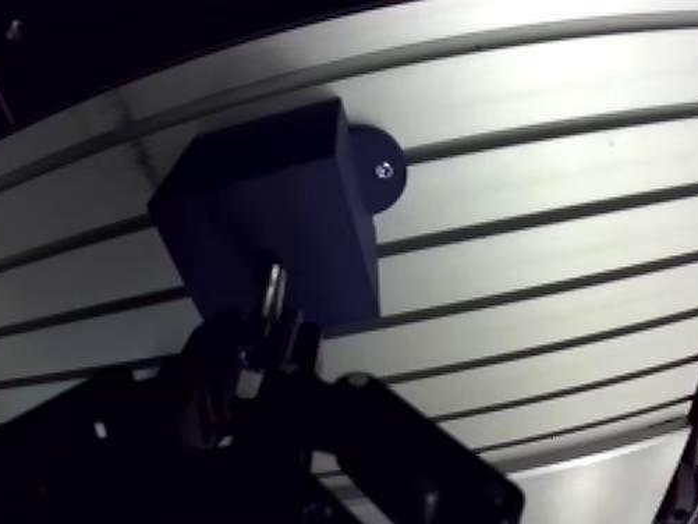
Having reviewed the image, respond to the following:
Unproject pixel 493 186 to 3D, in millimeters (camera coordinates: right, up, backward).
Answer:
(73, 39, -262)

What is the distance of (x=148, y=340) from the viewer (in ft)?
1.06

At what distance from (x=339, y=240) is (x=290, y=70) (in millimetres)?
87

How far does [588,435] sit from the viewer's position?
15.20 inches

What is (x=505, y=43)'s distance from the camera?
0.742 ft

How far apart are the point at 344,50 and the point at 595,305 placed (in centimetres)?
21.3

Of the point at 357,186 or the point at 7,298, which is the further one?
the point at 7,298

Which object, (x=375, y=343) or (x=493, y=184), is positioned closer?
(x=493, y=184)

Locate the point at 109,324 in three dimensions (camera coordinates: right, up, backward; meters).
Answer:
(-0.154, -0.039, -0.317)

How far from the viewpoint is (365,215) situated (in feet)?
0.78

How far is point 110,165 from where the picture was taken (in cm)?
25.5

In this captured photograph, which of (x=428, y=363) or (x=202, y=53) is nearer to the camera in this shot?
(x=202, y=53)

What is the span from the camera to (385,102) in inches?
9.40

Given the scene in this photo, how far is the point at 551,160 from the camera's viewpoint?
254 mm

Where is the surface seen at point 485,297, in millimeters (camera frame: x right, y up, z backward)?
(81, -21, -311)

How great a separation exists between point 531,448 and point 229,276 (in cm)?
30.3

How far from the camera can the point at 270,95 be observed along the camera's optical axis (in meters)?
0.24

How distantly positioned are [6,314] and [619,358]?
0.43m

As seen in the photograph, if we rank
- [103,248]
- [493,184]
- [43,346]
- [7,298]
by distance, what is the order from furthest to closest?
[43,346] > [7,298] > [103,248] > [493,184]

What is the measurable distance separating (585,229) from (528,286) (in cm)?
4.8

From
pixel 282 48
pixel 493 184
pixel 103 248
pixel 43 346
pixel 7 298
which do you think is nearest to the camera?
pixel 282 48

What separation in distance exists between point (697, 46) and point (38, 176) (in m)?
0.36

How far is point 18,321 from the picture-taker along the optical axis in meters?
0.32
